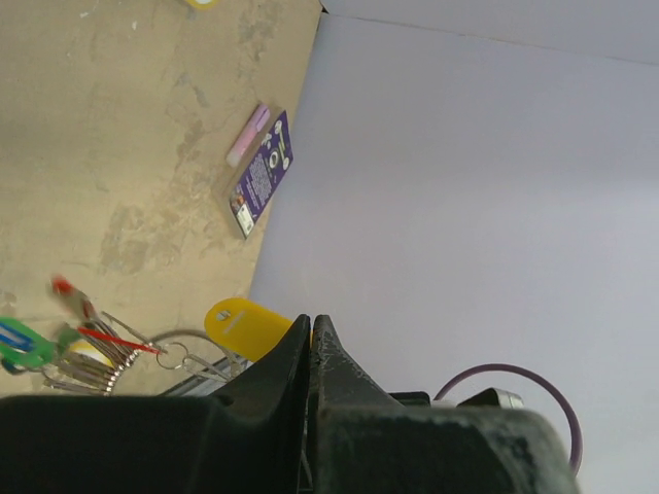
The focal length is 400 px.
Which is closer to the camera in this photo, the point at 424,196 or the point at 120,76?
the point at 120,76

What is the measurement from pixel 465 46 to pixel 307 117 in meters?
0.329

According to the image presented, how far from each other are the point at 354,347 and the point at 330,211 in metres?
0.282

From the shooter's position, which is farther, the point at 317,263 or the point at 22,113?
the point at 317,263

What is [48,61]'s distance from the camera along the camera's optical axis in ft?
1.052

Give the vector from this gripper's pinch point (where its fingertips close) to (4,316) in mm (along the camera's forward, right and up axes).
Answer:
(201, -283, -33)

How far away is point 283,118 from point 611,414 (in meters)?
0.773

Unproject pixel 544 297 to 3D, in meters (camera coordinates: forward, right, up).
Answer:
(0.720, 0.379, -0.086)

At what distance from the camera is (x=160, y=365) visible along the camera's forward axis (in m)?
0.601

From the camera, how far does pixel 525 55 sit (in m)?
0.712

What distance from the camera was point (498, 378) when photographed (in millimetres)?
745

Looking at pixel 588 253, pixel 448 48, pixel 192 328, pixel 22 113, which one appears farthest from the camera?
pixel 448 48

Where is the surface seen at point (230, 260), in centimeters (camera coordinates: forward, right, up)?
(70.9, -18.5, -1.8)

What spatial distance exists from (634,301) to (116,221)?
2.637 ft

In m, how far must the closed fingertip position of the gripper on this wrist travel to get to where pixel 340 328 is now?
0.692

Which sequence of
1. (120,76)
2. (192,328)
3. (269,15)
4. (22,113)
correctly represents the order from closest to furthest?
1. (22,113)
2. (120,76)
3. (269,15)
4. (192,328)

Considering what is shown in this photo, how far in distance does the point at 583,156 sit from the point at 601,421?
18.52 inches

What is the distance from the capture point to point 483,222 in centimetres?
74.3

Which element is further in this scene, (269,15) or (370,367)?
(370,367)

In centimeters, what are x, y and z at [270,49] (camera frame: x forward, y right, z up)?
(62.3, -10.1, 31.4)

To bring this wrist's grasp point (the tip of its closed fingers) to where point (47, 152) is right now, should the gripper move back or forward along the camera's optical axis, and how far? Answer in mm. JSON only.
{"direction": "forward", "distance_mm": 194}

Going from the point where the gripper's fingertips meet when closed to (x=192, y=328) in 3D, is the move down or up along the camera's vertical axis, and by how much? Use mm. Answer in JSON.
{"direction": "down", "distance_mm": 104}

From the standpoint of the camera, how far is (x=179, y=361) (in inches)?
25.51

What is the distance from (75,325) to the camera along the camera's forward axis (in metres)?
0.429

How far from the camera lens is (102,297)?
45.2 centimetres

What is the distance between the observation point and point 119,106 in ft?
1.301

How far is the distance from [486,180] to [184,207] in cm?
52.7
